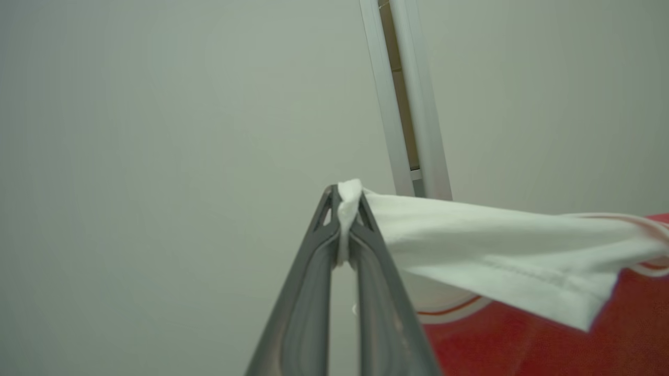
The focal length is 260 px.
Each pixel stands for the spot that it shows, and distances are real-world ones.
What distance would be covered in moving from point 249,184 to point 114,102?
22.2 centimetres

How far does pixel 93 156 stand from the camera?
346mm

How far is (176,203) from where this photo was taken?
35.5 cm

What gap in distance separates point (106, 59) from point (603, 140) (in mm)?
796

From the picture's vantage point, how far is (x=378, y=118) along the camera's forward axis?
0.389 metres

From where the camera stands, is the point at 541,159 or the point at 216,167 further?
the point at 541,159

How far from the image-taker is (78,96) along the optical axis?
1.135 feet

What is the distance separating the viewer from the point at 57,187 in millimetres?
339

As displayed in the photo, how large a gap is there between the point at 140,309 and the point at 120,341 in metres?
0.054

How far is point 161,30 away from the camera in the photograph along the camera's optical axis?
1.185ft

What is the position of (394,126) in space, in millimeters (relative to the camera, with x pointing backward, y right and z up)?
(-391, 92, 81)

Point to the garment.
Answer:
(491, 245)

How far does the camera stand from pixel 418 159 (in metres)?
0.393

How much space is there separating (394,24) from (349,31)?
0.069m

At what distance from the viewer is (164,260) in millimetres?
351

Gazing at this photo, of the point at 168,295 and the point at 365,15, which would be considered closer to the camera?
the point at 168,295

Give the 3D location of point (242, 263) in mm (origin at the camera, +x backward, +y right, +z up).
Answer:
(-361, -130, -120)
